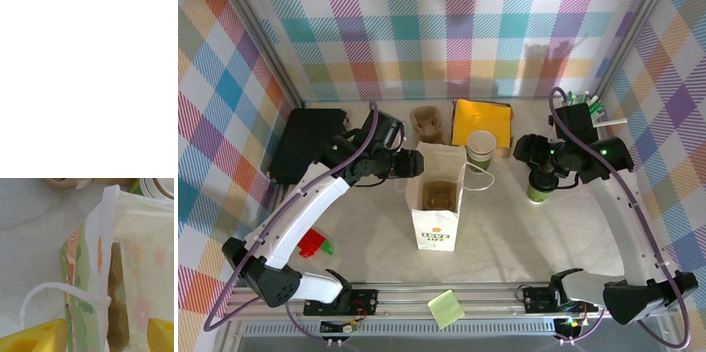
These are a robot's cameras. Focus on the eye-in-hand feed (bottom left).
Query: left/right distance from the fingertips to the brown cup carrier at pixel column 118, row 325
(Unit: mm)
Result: 23 millimetres to the right
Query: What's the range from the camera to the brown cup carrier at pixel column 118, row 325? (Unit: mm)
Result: 328 millimetres
